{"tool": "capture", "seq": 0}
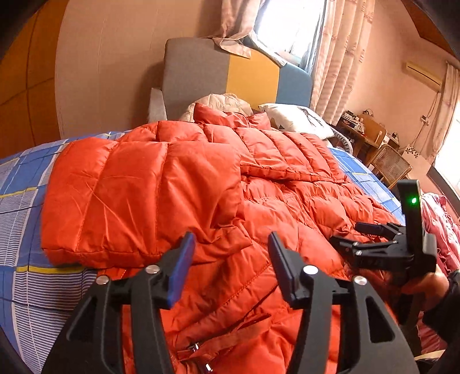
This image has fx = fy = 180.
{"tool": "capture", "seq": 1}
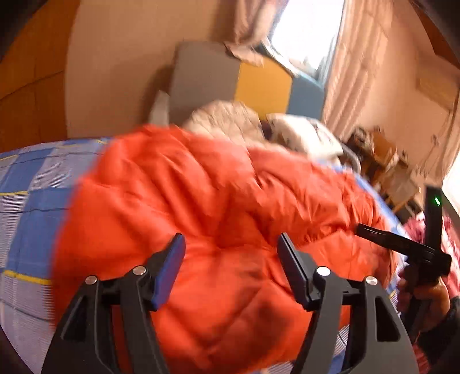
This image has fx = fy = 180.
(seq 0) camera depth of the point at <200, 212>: 15 cm
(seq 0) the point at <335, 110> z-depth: 139 cm
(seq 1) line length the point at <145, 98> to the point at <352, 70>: 170 cm
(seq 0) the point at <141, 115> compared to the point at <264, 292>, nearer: the point at <264, 292>
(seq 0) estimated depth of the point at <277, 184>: 26 cm
